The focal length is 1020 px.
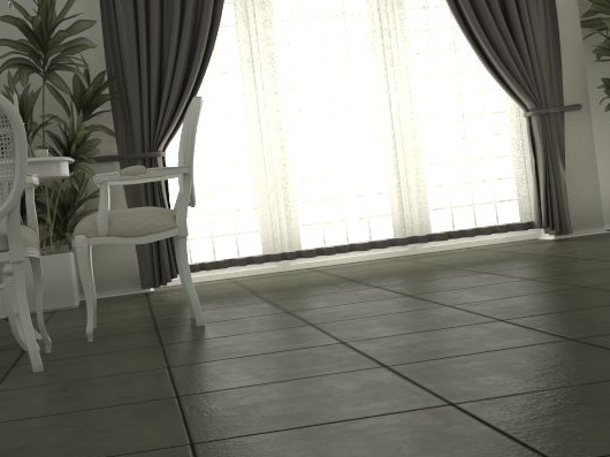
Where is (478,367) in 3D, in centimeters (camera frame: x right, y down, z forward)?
(48, 38, 283)

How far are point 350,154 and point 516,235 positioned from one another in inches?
59.8

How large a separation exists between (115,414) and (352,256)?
493 cm

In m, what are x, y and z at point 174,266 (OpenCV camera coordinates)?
(-0.87, 0.25, 6.75)

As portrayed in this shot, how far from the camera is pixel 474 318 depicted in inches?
151

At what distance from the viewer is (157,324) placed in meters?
4.91

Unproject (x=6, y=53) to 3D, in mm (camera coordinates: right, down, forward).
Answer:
(-1886, -1105, 6332)

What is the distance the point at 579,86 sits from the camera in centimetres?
762

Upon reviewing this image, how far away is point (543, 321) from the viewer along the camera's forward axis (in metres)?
3.54

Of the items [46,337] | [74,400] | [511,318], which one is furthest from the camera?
[46,337]

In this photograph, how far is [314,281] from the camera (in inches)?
248

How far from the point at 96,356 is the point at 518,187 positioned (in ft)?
14.0

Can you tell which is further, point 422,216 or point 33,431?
point 422,216

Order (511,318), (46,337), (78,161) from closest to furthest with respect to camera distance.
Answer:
(511,318) < (46,337) < (78,161)

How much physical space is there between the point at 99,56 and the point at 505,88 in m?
2.88

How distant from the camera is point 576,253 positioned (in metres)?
6.12

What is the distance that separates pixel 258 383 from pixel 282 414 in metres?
0.47

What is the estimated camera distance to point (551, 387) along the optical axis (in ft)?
8.10

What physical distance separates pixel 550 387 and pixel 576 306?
4.66 feet

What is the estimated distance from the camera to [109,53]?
6846mm

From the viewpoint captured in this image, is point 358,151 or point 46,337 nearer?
point 46,337

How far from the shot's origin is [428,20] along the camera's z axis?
24.3 ft

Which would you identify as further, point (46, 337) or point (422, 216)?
point (422, 216)
